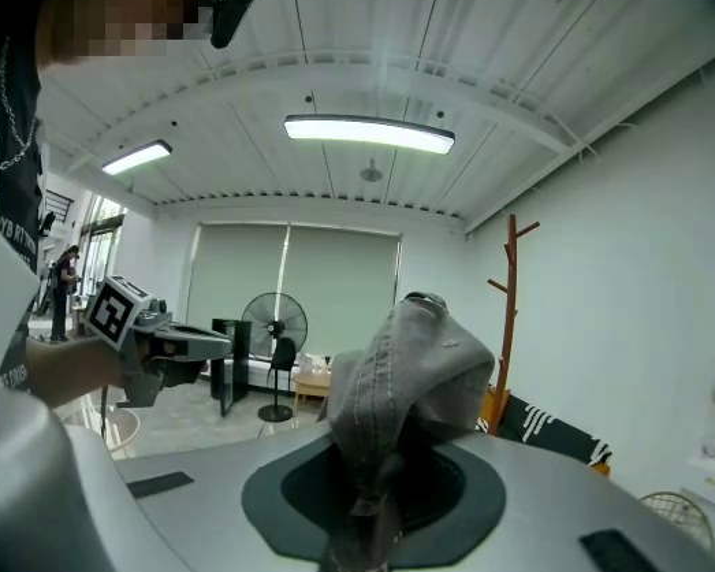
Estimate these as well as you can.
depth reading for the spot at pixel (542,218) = 1.52 m
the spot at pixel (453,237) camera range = 3.03 m
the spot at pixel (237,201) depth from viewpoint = 3.15 m
